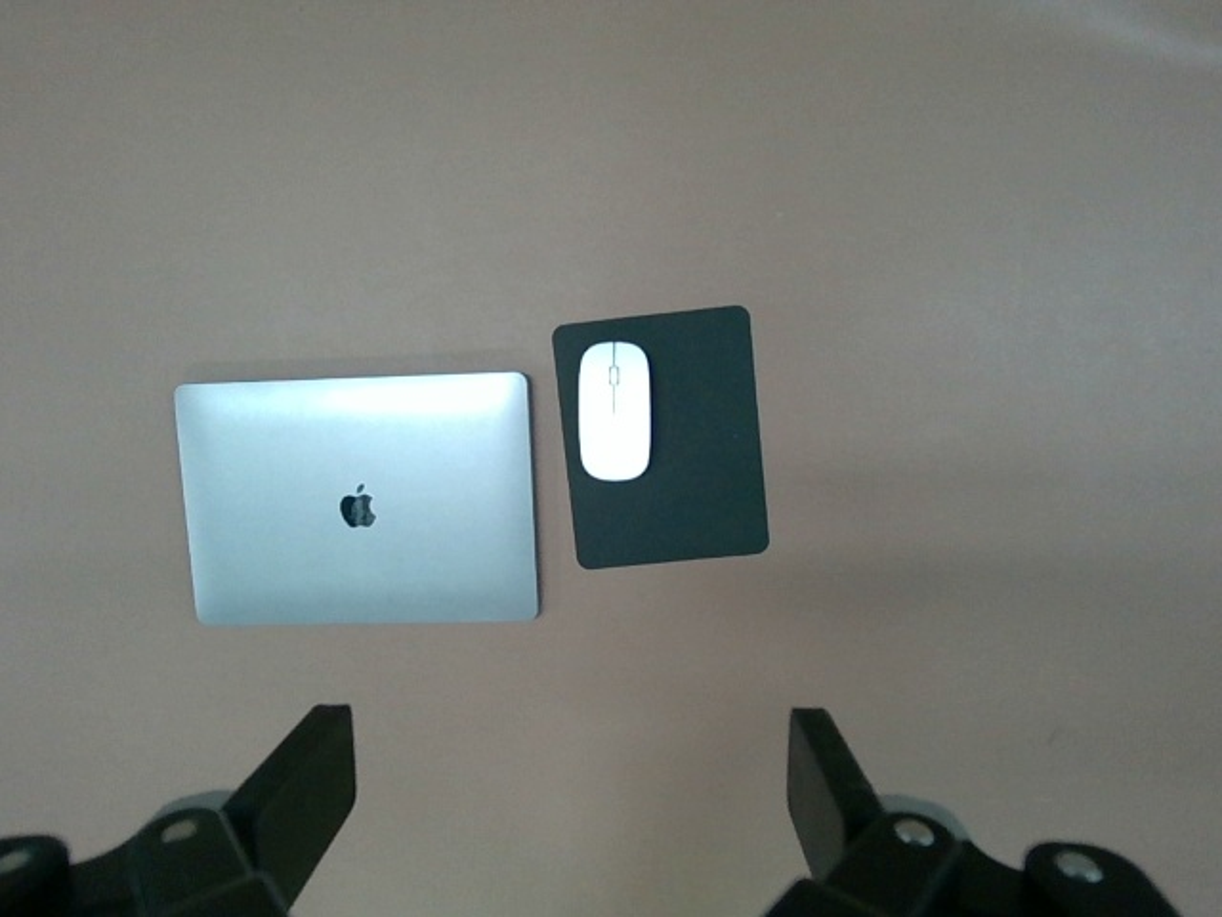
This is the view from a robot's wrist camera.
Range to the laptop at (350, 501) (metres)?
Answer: 0.633 metres
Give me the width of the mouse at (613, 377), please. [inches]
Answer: 2.3 inches
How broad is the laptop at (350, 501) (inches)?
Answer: 8.3 inches
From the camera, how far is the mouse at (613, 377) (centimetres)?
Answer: 61.2 centimetres
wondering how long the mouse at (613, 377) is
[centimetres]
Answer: 11.4 centimetres
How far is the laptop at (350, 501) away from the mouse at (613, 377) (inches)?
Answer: 9.8 inches
